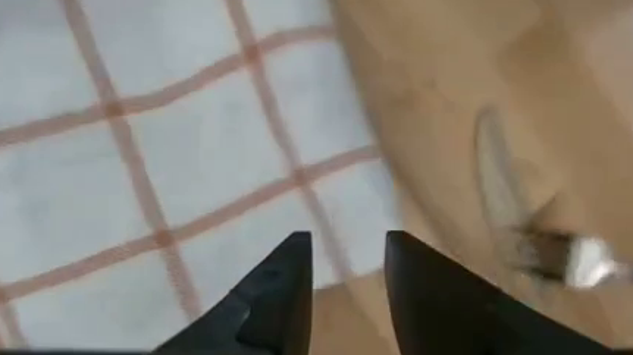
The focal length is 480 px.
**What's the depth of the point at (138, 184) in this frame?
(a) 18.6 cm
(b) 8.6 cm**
(a)

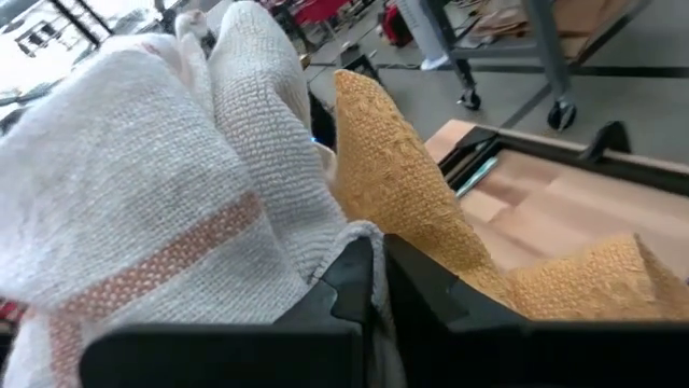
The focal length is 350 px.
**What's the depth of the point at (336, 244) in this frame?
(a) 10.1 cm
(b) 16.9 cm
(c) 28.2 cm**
(a)

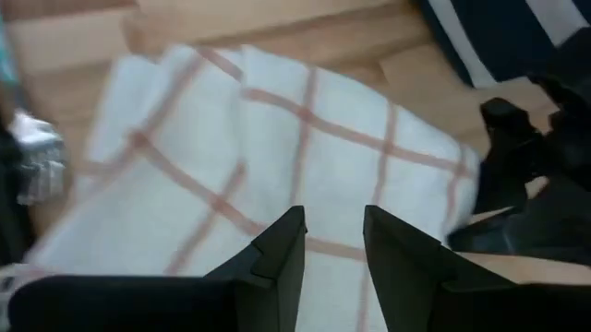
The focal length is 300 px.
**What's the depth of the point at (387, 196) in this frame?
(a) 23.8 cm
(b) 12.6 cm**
(a)

